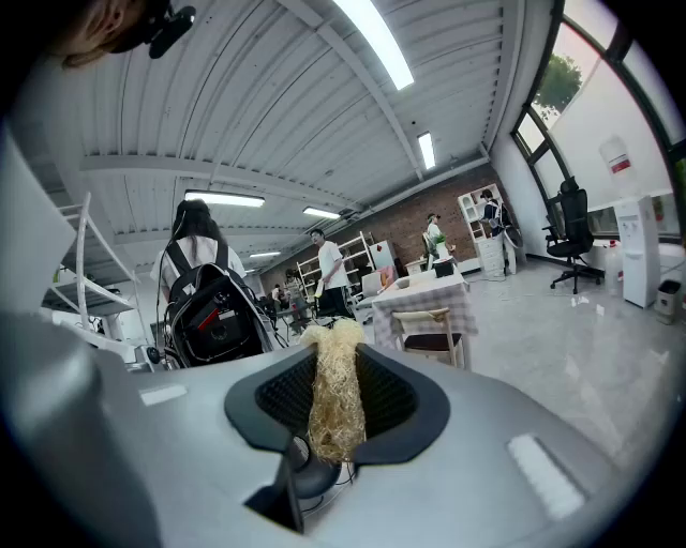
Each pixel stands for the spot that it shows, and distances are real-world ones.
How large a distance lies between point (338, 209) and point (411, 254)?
2.48m

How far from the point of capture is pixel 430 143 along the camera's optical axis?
6.552 feet

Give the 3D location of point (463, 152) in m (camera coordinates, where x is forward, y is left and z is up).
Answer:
(2.880, -2.981, 2.819)

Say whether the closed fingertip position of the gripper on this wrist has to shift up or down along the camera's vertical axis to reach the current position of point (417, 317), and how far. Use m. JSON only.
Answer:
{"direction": "down", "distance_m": 0.237}

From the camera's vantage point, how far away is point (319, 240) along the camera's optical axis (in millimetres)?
2581

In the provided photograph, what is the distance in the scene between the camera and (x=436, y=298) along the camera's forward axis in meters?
0.87

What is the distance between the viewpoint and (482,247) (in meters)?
2.90

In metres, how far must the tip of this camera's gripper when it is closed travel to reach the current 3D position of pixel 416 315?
0.92

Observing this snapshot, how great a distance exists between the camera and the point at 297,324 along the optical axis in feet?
10.08

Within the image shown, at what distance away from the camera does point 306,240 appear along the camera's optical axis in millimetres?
5590

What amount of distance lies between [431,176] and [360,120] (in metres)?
2.91

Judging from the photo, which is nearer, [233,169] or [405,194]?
[233,169]

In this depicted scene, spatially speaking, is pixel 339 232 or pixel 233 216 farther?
pixel 339 232

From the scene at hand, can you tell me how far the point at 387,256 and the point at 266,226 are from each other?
3411 mm

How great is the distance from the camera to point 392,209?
4.50 m

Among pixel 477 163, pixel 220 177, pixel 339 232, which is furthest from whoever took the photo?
pixel 339 232

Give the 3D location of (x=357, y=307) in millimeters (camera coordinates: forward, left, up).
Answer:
(2982, -305, -751)

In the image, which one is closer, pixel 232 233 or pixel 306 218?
pixel 232 233

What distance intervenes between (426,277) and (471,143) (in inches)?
152.29

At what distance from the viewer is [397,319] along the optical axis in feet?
3.43

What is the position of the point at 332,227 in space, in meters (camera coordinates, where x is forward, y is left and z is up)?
(5.390, 0.286, 1.376)

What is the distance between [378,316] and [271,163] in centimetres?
254.1

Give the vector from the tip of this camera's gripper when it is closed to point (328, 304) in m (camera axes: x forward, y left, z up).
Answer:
(3.250, 0.261, -0.721)

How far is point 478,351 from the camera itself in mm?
1204

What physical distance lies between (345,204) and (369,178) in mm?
989

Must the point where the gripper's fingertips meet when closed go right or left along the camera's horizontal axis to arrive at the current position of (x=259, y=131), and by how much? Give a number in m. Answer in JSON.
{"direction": "left", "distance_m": 0.963}

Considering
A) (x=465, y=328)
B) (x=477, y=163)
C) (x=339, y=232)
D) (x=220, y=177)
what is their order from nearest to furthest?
(x=465, y=328)
(x=220, y=177)
(x=477, y=163)
(x=339, y=232)
